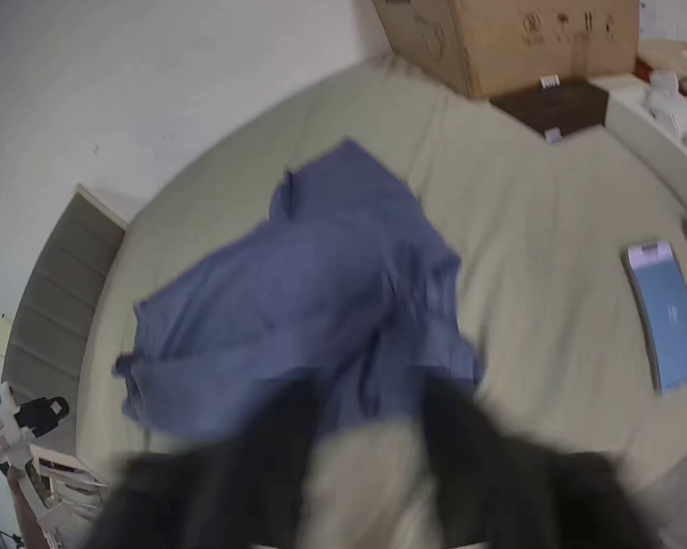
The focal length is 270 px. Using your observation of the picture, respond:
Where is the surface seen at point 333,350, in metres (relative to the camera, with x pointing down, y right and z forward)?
(0.080, -0.011, 0.274)

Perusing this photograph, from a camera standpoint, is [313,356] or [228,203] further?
[228,203]

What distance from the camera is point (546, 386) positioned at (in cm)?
16.8

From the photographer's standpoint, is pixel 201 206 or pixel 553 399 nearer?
pixel 553 399

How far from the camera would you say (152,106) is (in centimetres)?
72.3

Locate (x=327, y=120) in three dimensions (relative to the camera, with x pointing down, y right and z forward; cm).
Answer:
(-35.6, -4.3, 55.4)

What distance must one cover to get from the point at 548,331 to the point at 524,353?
1.22 inches

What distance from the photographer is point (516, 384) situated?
0.182 meters

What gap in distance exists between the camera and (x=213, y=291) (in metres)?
0.421

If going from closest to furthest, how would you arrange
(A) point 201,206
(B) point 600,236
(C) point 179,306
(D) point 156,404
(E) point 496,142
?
(B) point 600,236 < (E) point 496,142 < (D) point 156,404 < (C) point 179,306 < (A) point 201,206

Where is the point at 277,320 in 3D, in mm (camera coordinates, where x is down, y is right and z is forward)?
(59, -84, 329)

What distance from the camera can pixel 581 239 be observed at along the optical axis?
7.95 inches

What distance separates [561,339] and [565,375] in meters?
0.032

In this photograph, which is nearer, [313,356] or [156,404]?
[313,356]

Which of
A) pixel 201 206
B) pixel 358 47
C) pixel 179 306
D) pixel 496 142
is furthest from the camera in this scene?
pixel 358 47

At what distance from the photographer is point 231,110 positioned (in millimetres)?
832

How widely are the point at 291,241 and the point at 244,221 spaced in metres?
0.153

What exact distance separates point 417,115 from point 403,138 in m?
0.073

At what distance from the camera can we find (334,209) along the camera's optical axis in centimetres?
38.0

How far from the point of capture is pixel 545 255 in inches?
8.53

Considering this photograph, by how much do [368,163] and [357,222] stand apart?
12.3 cm

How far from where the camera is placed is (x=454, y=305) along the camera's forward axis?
240 mm

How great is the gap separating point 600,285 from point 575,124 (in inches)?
11.05
